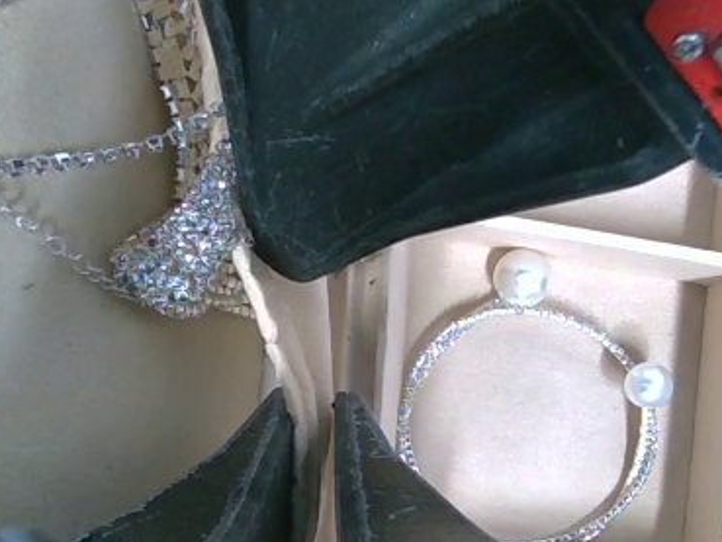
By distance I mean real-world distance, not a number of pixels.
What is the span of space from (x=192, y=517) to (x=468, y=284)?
0.476ft

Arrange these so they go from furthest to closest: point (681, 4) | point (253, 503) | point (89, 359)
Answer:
point (89, 359) → point (253, 503) → point (681, 4)

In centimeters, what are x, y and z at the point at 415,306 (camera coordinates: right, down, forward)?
(1.6, 1.0, 21.9)

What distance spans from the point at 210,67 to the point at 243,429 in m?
0.06

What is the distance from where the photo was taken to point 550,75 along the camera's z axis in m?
0.09

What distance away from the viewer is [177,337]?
5.29 inches

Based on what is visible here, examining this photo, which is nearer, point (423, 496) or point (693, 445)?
point (423, 496)

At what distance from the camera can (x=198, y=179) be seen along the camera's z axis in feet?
0.43

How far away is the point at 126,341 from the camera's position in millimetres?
122

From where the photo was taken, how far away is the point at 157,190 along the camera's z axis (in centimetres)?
13.1

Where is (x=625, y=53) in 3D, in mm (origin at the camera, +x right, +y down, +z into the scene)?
(24, -20, 72)

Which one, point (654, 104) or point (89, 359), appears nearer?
point (654, 104)

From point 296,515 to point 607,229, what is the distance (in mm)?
130

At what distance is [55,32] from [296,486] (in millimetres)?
77

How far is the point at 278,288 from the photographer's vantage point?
131 mm

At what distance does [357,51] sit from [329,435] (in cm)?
7.2

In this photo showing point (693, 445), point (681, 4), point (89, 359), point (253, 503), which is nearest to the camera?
point (681, 4)

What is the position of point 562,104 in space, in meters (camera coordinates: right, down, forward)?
(0.024, -0.020, 0.092)

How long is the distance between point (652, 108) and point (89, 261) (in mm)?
80

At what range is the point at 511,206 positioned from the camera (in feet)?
0.33

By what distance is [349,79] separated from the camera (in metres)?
0.10

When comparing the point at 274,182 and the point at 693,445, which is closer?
the point at 274,182

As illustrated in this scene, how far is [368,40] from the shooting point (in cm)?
9.6
